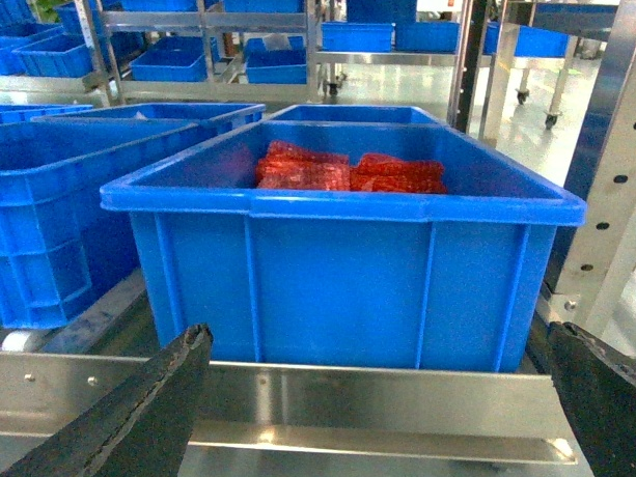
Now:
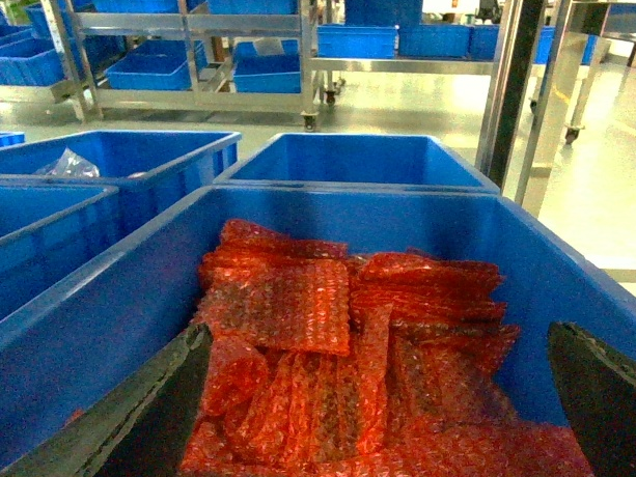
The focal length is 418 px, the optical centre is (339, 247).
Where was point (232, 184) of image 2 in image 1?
[272, 122]
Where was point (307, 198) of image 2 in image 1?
[321, 130]
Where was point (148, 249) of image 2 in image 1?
[235, 140]
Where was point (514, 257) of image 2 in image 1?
[450, 156]
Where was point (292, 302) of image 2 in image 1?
[315, 179]
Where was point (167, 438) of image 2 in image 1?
on the gripper
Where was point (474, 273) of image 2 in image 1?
[427, 167]
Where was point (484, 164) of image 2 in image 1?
[451, 122]
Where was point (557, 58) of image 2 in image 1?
[500, 40]
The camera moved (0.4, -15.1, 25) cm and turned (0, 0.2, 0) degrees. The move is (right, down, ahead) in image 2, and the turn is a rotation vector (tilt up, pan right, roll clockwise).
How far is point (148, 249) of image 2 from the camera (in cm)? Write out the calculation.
Same point in image 1: (235, 140)
Lens distortion: small
Without the rotation = (235, 140) rotated by (0, -0.2, 0) degrees = (233, 140)
Disparity in y = 140 - 249 = -109 px
Pixels from centre = 140 - 247 = -107 px
Depth = (focal length * move down - pixels from centre * move ahead) / disparity = (418 * (-15.1) - (-107) * 25) / (-109) = (-6311.8 - (-2675)) / (-109) = -3636.8 / (-109) = 33.4 cm
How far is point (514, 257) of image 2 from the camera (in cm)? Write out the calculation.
Same point in image 1: (450, 156)
Lens distortion: small
Without the rotation = (450, 156) rotated by (0, -0.2, 0) degrees = (448, 156)
Disparity in y = 156 - 257 = -101 px
Pixels from centre = 156 - 247 = -91 px
Depth = (focal length * move down - pixels from centre * move ahead) / disparity = (418 * (-15.1) - (-91) * 25) / (-101) = (-6311.8 - (-2275)) / (-101) = -4036.8 / (-101) = 40.0 cm
